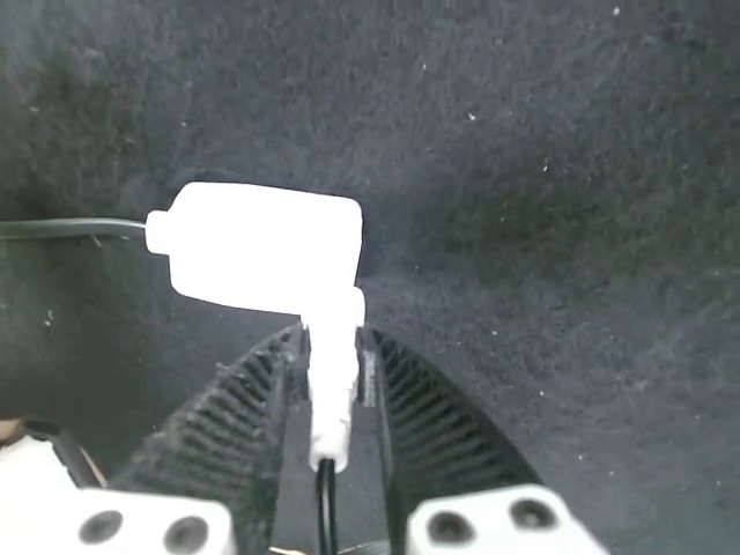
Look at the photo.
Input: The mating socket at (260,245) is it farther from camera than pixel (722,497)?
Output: no
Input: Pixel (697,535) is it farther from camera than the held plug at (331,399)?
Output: yes
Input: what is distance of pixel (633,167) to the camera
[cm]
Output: I'd say 13.5 cm.
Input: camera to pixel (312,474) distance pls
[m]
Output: The depth is 0.216 m.
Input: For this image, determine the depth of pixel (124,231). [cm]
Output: Somewhere near 15.0 cm.
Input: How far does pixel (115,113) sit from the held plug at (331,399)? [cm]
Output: Around 8.7 cm.
